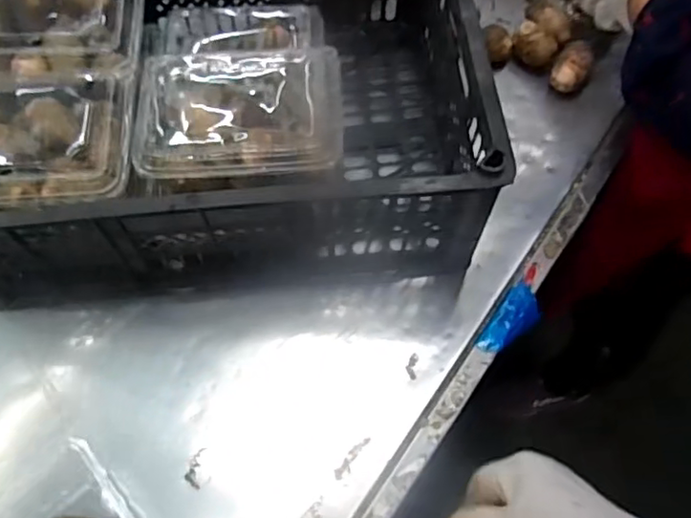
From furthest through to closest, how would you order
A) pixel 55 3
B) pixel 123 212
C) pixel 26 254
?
1. pixel 55 3
2. pixel 26 254
3. pixel 123 212

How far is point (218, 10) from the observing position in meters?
0.660

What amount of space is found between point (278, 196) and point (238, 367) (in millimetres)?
190

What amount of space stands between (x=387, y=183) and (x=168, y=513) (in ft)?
1.085

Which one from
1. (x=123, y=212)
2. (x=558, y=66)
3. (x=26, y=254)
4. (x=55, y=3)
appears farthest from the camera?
(x=558, y=66)

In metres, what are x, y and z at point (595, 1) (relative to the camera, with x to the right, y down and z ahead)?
(0.252, -0.259, 0.623)

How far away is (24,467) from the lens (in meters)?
0.513

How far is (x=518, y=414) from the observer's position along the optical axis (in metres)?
1.238

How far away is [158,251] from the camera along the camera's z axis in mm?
542

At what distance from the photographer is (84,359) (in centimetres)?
56.1

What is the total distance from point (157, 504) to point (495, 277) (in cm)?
37.0

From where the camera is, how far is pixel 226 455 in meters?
0.531

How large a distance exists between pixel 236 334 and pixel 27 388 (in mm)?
197

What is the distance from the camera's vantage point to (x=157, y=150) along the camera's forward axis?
1.587 feet

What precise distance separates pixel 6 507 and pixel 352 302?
0.348 metres

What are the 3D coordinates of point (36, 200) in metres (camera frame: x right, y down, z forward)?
(-0.254, -0.048, 0.489)

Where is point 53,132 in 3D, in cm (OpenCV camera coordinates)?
(-23.9, -10.4, 48.6)

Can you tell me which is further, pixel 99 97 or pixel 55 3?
pixel 55 3

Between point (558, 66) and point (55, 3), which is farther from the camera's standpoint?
point (558, 66)

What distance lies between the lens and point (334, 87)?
1.695 ft

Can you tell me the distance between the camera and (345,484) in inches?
20.39

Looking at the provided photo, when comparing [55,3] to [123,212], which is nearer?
[123,212]

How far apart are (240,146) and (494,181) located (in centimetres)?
20.1
